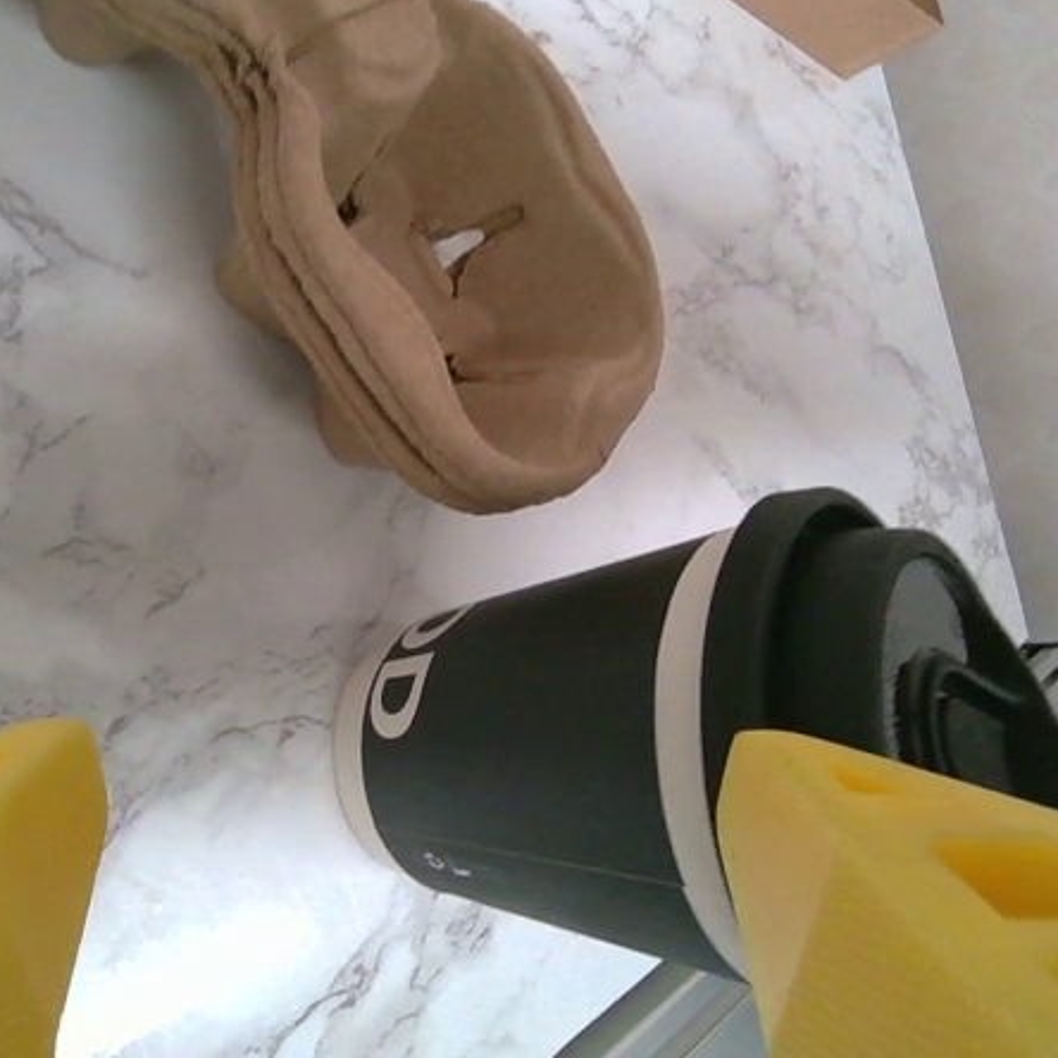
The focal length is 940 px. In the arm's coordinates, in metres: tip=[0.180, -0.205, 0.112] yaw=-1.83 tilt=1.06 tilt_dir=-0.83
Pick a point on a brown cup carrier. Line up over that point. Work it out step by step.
Brown cup carrier: at (549, 289)
Where the gripper would land: (18, 770)
Offset right in the picture ≈ 0.105 m
Offset up in the picture ≈ 0.123 m
Picture right, in the arm's axes = (cos(yaw), sin(yaw)) = (cos(-1.83), sin(-1.83)) = (-0.256, -0.967)
Picture up, in the arm's axes = (-sin(yaw), cos(yaw)) = (0.967, -0.256)
Move = offset right × picture right + offset up × picture up = 0.105 × (-0.256, -0.967) + 0.123 × (0.967, -0.256) = (0.092, -0.133) m
New position = tip + move = (0.180, -0.205) + (0.092, -0.133) = (0.272, -0.338) m
Length of the move = √(0.092² + (-0.133)²) = 0.162 m
Lined up before the move (within 0.02 m)? 0.162 ≥ 0.02, so no
